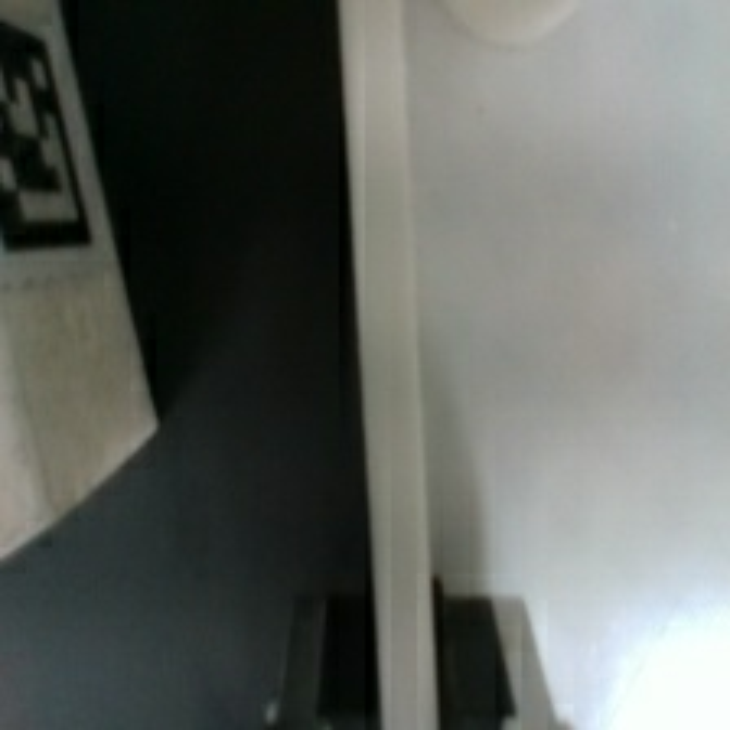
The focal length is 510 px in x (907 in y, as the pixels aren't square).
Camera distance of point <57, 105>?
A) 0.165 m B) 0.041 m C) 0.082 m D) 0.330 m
C
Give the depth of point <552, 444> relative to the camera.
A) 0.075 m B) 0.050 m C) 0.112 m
A
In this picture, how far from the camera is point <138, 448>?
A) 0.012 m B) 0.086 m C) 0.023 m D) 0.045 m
B
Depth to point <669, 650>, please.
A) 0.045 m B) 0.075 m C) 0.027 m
B
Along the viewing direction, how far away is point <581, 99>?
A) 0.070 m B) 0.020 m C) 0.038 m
A
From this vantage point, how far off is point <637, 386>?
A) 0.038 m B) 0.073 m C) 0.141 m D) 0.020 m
B
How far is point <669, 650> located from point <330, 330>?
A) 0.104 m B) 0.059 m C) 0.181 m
B
